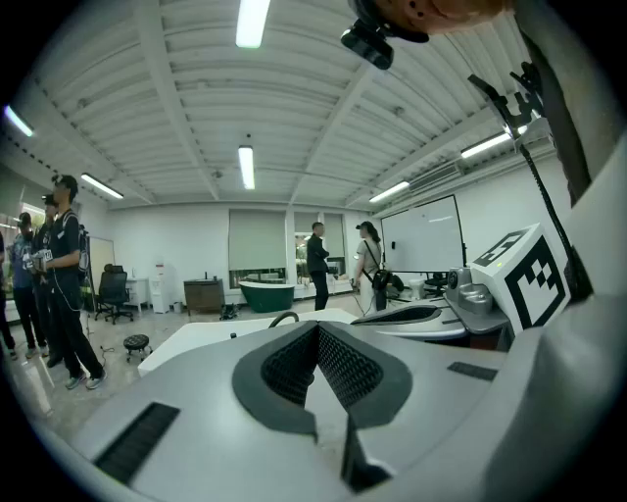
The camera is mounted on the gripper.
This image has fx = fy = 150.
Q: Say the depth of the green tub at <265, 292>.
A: 115.7 in
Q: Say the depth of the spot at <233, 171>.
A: 97.7 in
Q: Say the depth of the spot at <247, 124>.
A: 59.0 in
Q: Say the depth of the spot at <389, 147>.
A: 81.6 in
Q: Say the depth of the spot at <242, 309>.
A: 122.3 in
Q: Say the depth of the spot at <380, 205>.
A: 183.3 in
